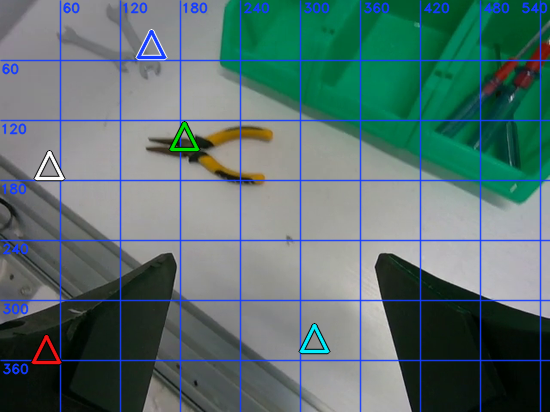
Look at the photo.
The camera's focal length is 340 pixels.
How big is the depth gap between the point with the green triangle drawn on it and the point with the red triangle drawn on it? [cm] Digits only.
35
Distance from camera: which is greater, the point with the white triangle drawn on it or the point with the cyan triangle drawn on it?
point with the white triangle drawn on it
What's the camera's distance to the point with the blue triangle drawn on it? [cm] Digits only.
47
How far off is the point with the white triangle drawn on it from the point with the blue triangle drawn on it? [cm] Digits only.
22
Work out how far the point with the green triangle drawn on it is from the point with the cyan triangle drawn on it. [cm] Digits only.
28
